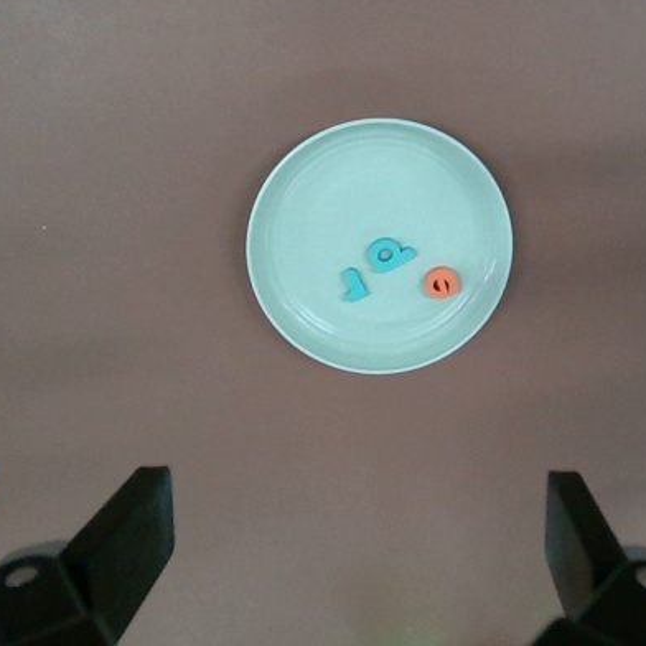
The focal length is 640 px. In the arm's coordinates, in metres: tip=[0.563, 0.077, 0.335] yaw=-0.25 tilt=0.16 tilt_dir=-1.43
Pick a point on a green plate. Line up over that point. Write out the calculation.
Green plate: pixel (391, 180)
Going straight down, the gripper lands at: (360, 216)
Offset right in the picture ≈ 0.024 m
Offset up in the picture ≈ 0.027 m
Picture right, in the arm's axes = (cos(yaw), sin(yaw)) = (cos(-0.25), sin(-0.25)) = (0.969, -0.247)
Picture up, in the arm's axes = (-sin(yaw), cos(yaw)) = (0.247, 0.969)
Move = offset right × picture right + offset up × picture up = 0.024 × (0.969, -0.247) + 0.027 × (0.247, 0.969) = (0.030, 0.020) m
New position = tip + move = (0.563, 0.077) + (0.030, 0.020) = (0.593, 0.097) m
Length of the move = √(0.030² + 0.020²) = 0.036 m
Already lined up (within 0.02 m)? 0.036 ≥ 0.02, so no
